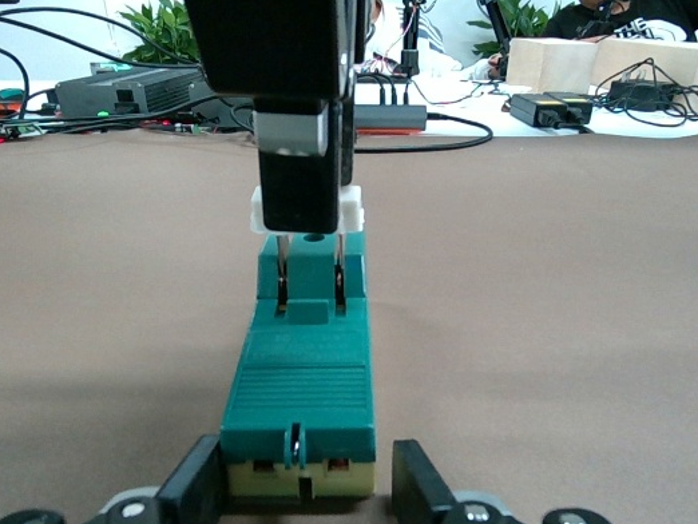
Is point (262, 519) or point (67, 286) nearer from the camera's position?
point (262, 519)

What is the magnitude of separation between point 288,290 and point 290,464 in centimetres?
7.5

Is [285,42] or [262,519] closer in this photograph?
[285,42]

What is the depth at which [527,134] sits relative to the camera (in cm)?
65.4

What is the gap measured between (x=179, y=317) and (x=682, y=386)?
0.709 ft

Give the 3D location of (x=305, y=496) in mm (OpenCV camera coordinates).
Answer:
(-13, 69, 148)

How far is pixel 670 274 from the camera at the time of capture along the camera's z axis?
11.13 inches

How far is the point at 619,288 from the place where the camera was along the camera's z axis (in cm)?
26.8

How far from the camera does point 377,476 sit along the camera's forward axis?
156 millimetres

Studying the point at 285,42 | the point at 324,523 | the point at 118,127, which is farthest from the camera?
the point at 118,127

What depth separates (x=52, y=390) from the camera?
0.643 feet

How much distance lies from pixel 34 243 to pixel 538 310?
0.306 metres

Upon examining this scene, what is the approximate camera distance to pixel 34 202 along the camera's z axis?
40.7cm

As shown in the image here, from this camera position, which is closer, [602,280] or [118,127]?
[602,280]

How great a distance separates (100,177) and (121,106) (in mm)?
252

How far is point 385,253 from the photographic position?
312 mm

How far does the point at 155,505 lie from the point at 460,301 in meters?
0.188

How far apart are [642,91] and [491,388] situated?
796 mm

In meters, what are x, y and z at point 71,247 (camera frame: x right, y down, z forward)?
(-0.173, -0.009, 0.324)

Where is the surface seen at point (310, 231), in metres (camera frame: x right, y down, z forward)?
(-0.012, -0.009, 0.158)

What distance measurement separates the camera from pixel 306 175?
0.147 metres

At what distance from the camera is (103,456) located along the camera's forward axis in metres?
0.166

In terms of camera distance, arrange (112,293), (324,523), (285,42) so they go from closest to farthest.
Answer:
(285,42) → (324,523) → (112,293)
